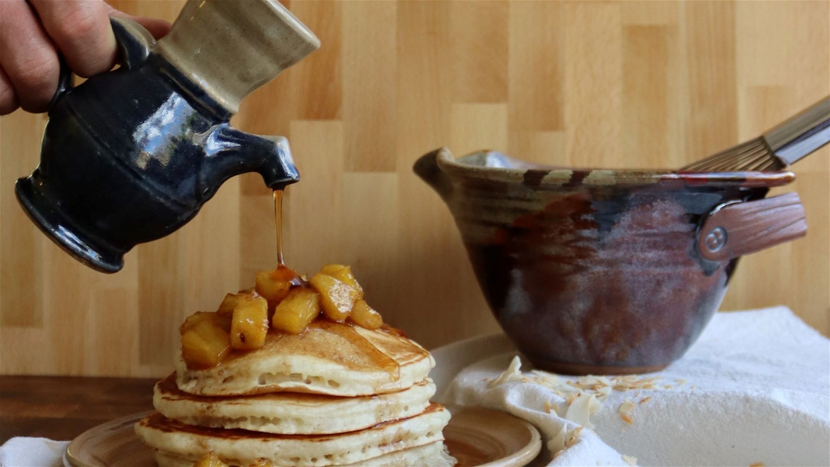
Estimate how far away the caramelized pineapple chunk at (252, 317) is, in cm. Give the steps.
Endpoints: (253, 292), (250, 350)
True size ≈ 2.4 cm
Size in pixels = sqrt((253 - 250)^2 + (350 - 292)^2) = 58 px
Focal length ≈ 1770 px
Depth = focal length * true size / size in pixels = 1770 * 2.4 / 58 = 73.2 cm
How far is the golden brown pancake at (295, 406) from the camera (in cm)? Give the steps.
Endpoints: (153, 404), (425, 408)
True size ≈ 11.4 cm
Size in pixels = sqrt((425 - 153)^2 + (408 - 404)^2) = 272 px
Depth = focal length * true size / size in pixels = 1770 * 11.4 / 272 = 74.2 cm
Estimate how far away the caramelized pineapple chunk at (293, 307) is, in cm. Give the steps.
Endpoints: (313, 290), (277, 330)
True size ≈ 2.3 cm
Size in pixels = sqrt((313 - 277)^2 + (330 - 290)^2) = 54 px
Depth = focal length * true size / size in pixels = 1770 * 2.3 / 54 = 75.4 cm
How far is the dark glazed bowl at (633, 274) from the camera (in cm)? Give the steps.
Endpoints: (416, 174), (800, 201)
True size ≈ 18.1 cm
Size in pixels = sqrt((800 - 416)^2 + (201 - 174)^2) = 385 px
Depth = focal length * true size / size in pixels = 1770 * 18.1 / 385 = 83.2 cm
